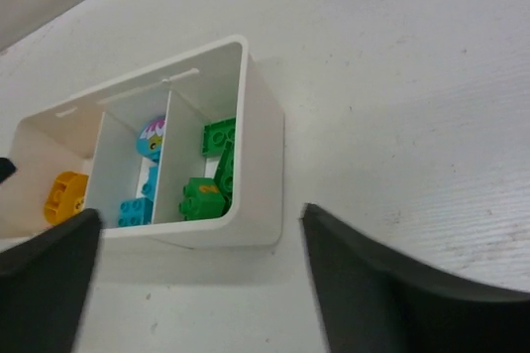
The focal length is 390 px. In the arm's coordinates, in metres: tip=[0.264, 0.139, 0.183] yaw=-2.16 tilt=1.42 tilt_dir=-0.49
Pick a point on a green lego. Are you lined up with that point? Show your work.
Green lego: at (203, 203)
Going straight down, the gripper lands at: (341, 289)
Offset right in the image ≈ -0.069 m
Offset up in the image ≈ 0.056 m
Image right, in the arm's axes = (cos(yaw), sin(yaw)) = (cos(-2.16), sin(-2.16)) = (-0.556, -0.831)
Image up, in the arm's axes = (-sin(yaw), cos(yaw)) = (0.831, -0.556)
Move = offset right × image right + offset up × image up = -0.069 × (-0.556, -0.831) + 0.056 × (0.831, -0.556) = (0.085, 0.026) m
Target = tip + move = (0.264, 0.139) + (0.085, 0.026) = (0.349, 0.165) m
Distance to move = √(0.085² + 0.026²) = 0.089 m
Lined up (within 0.02 m)? 0.089 ≥ 0.02, so no
